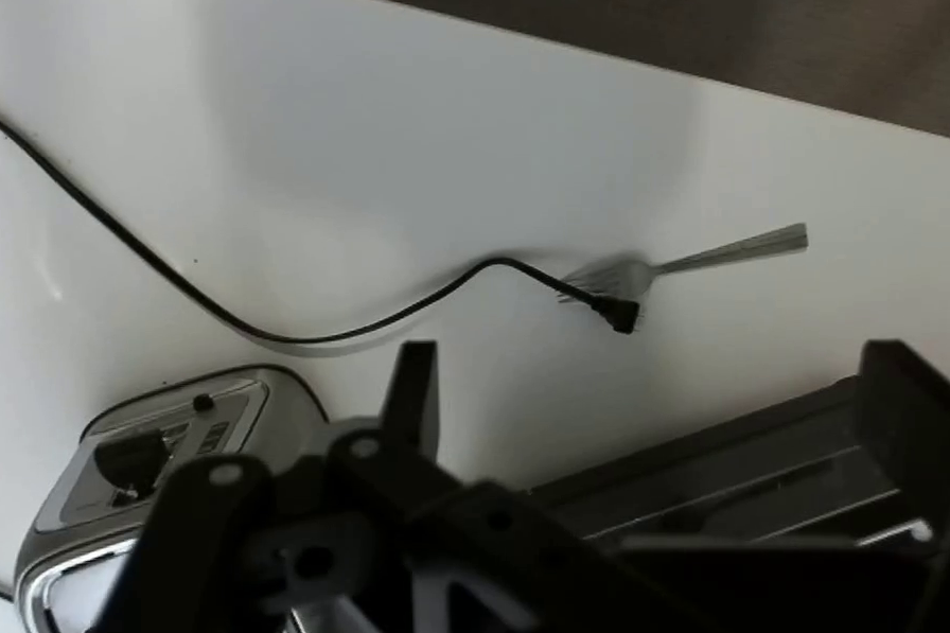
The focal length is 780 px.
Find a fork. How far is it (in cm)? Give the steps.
Position in the image: (621, 275)
Edges: (577, 286), (807, 245)
Apparent size = √((807 - 577)² + (286 - 245)²) = 234 px
Actual size ≈ 18.7 cm
Depth = focal length · actual size / apparent size = 780 · 18.7 / 234 = 62.3 cm
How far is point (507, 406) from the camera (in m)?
0.619
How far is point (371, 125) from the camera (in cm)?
55.4
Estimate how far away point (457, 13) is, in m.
1.330
